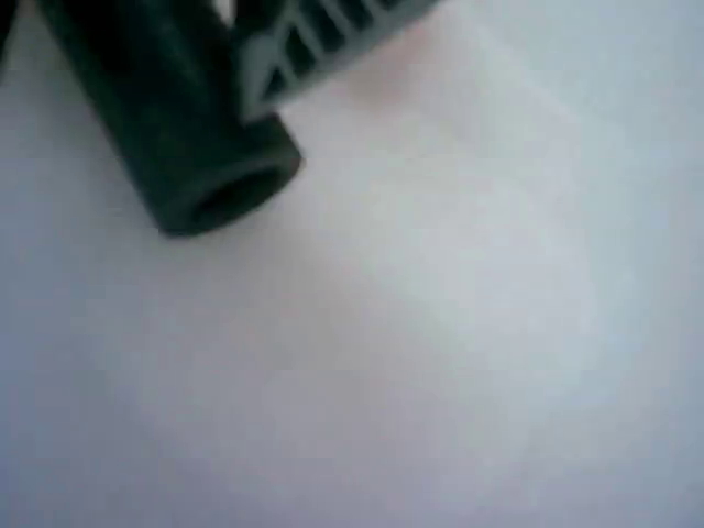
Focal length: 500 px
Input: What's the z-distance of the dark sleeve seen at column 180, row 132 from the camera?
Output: ~113 millimetres
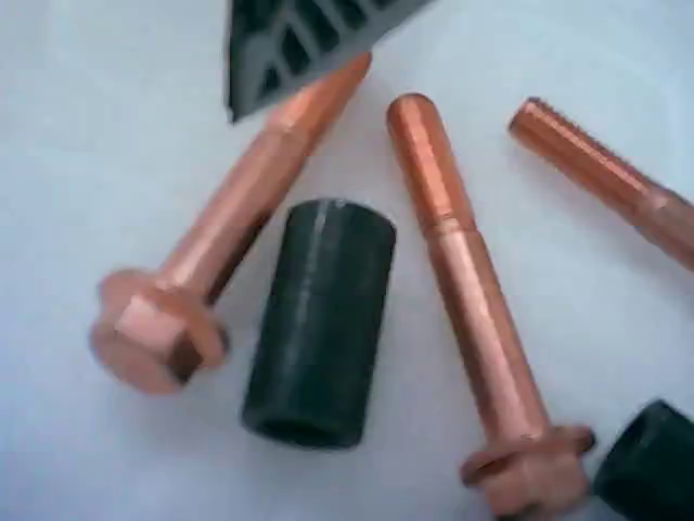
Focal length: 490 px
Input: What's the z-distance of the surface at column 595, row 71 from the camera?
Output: ~156 millimetres
